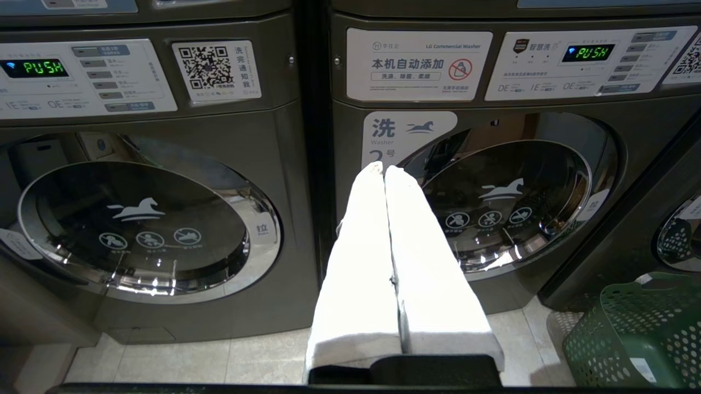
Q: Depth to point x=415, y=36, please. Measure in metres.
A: 0.466 m
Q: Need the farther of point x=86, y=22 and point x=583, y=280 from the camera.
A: Point x=583, y=280
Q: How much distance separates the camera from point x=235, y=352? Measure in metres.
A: 1.134 m
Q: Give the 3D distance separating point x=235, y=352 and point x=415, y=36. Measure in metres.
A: 1.061 m
